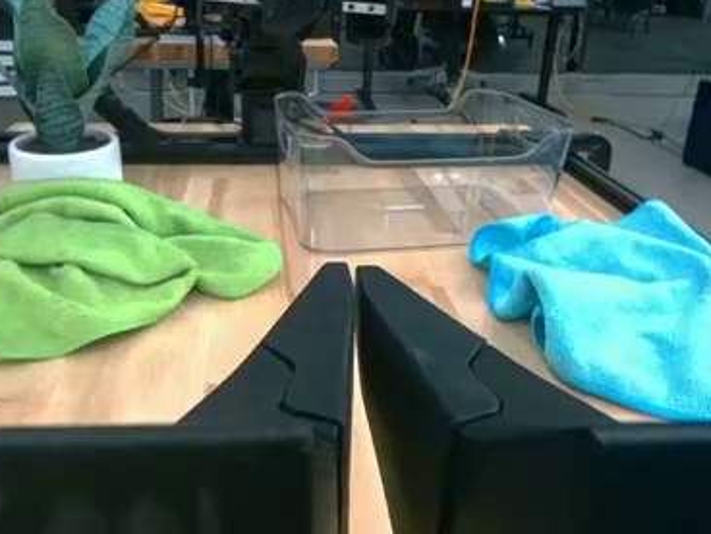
For the blue towel near (655, 331) to line up with the gripper, a person would need to move it in this view to the left.
Gripper direction (vertical, image) to get away from the blue towel near (655, 331): up.
To reach the green towel near (89, 252), the blue towel near (655, 331) would have to move horizontally in the image, toward the left.
